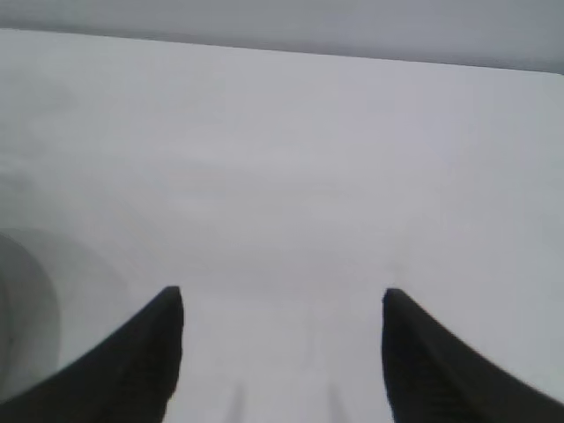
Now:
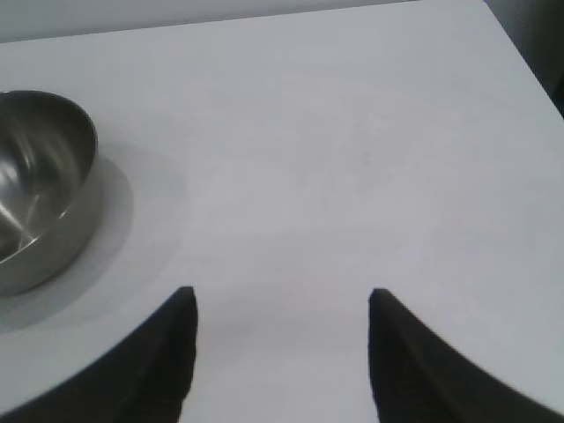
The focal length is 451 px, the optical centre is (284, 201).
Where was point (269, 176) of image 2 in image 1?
[244, 355]
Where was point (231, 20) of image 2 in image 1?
[231, 64]
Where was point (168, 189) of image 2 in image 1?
hidden
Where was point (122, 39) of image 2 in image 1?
[84, 67]
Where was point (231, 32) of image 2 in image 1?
[228, 83]
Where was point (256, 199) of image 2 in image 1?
[220, 398]
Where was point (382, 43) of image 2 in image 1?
[422, 142]
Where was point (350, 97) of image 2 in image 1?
[371, 228]
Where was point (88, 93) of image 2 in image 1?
[23, 154]
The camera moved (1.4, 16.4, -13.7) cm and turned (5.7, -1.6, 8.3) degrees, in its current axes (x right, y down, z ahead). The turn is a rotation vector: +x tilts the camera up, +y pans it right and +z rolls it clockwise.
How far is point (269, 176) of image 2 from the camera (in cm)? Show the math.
Match in image 1: (244, 355)
Lens distortion: small
Corrected for the turn = (244, 355) rotated by (-5.7, 1.6, -8.3) degrees = (282, 410)
Shift in y = 410 - 176 = 234 px
Pixels from centre = 410 - 201 = 209 px
Depth = (focal length * move down - pixels from centre * move ahead) / shift = (451 * 16.4 - 209 * (-13.7)) / 234 = (7396.4 - (-2863.3)) / 234 = 10259.7 / 234 = 43.8 cm
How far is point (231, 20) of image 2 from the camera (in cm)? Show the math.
Match in image 1: (231, 64)
Lens distortion: small
Corrected for the turn = (231, 64) rotated by (-5.7, 1.6, -8.3) degrees = (229, 120)
Shift in y = 120 - 20 = 100 px
Pixels from centre = 120 - 201 = -81 px
Depth = (focal length * move down - pixels from centre * move ahead) / shift = (451 * 16.4 - (-81) * (-13.7)) / 100 = (7396.4 - 1109.7) / 100 = 6286.7 / 100 = 62.9 cm
